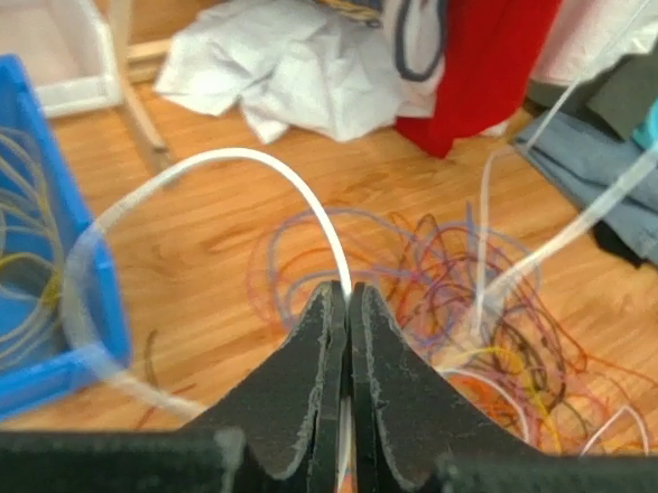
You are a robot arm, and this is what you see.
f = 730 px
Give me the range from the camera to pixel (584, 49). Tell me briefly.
54.0 cm.
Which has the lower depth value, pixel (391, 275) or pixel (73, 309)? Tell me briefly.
Pretty sure it's pixel (73, 309).
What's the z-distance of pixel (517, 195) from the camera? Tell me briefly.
Approximately 76.4 cm.
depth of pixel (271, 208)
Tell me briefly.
Somewhere near 67.2 cm.
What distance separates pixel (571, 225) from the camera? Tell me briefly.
Somewhere near 74.3 cm.
